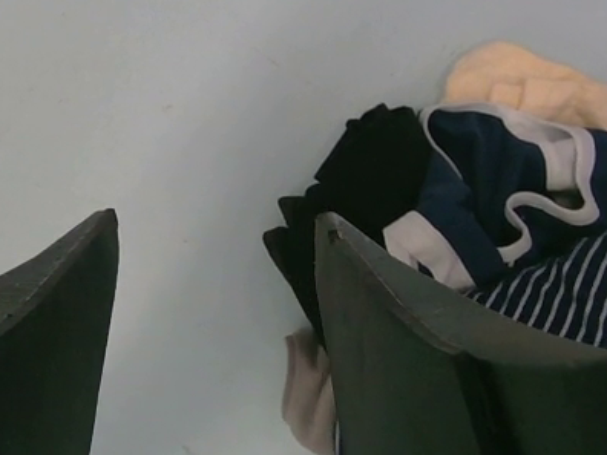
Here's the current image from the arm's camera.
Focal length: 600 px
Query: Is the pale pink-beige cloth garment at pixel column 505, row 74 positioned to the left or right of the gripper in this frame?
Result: right
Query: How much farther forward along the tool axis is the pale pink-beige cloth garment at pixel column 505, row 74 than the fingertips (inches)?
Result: 7.2 inches
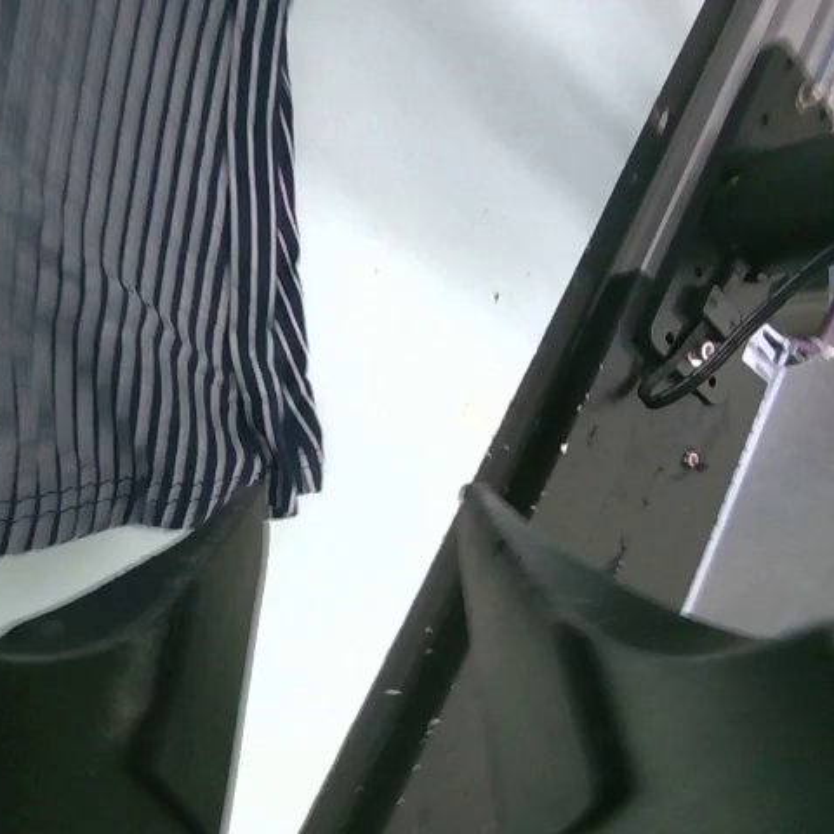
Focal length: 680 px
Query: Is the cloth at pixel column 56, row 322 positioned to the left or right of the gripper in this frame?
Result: left
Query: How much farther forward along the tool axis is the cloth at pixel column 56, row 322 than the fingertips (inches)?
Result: 3.1 inches
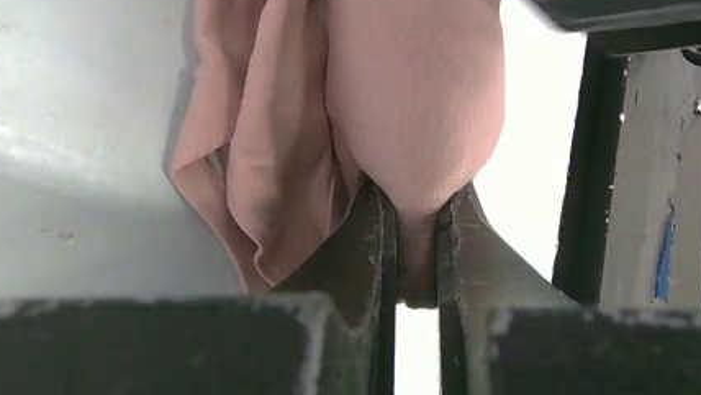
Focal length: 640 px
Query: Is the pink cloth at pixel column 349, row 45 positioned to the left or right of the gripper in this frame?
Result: left
